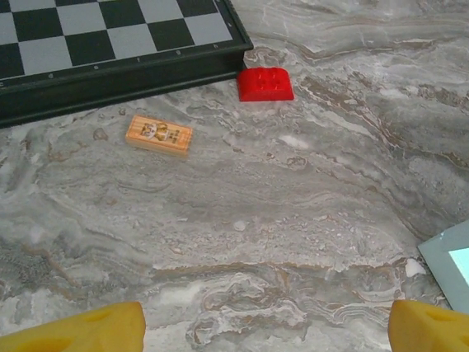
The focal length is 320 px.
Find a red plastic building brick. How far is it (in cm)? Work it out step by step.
Pixel: (265, 82)
Opposite edges: (237, 85), (291, 83)
Apparent size = √((291 − 237)² + (85 − 83)²) = 54 px
Actual size ≈ 6.1 cm
Depth = focal length × actual size / apparent size = 320 × 6.1 / 54 = 36.1 cm
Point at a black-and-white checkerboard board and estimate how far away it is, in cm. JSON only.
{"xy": [118, 34], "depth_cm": 32.3}
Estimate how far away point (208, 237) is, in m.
0.303
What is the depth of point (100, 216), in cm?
29.4
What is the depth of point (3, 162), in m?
0.298
